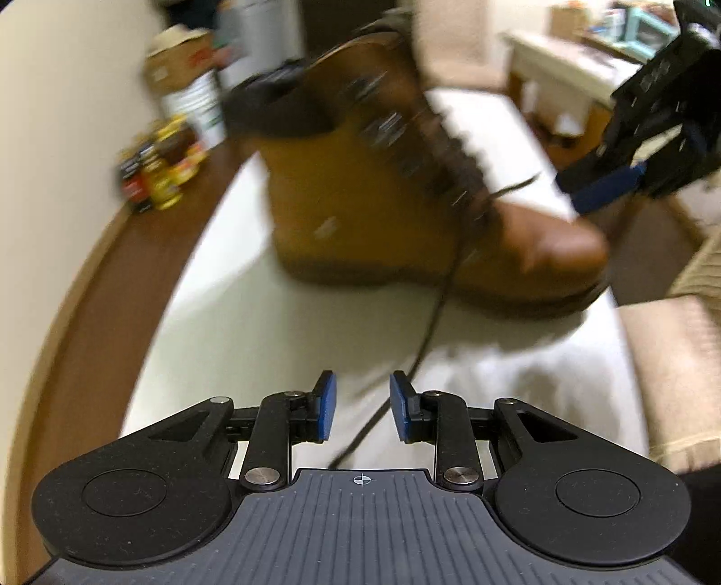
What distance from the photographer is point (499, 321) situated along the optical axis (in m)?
0.23

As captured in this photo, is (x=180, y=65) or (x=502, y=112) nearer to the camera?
(x=502, y=112)

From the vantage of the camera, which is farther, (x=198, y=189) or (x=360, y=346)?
(x=198, y=189)

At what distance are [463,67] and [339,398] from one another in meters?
1.76

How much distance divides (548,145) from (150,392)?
85.77 inches

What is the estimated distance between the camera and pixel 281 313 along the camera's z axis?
0.25m

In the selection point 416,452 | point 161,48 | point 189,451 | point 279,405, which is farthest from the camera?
point 161,48

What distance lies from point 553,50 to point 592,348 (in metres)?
0.94

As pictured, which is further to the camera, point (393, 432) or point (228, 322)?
point (228, 322)

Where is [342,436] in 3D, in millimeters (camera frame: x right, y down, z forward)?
(-12, 86, 194)

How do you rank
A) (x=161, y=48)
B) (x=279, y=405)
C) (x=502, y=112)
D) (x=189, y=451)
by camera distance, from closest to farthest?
(x=189, y=451), (x=279, y=405), (x=502, y=112), (x=161, y=48)

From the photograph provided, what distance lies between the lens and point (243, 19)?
156.2 cm

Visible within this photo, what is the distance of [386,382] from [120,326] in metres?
1.32

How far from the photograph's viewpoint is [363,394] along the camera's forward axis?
0.21 metres

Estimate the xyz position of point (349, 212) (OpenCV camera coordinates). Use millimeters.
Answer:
(-8, -47, 184)

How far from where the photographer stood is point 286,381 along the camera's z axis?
0.710ft

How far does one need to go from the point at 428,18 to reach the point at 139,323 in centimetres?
193.8

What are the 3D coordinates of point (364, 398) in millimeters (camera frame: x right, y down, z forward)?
(1, 65, 208)

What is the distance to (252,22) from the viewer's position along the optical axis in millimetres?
1698

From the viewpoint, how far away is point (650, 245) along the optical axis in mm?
1183

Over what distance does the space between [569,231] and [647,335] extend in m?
0.49

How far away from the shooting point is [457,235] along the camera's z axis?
18.3cm

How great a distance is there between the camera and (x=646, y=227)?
1261 mm
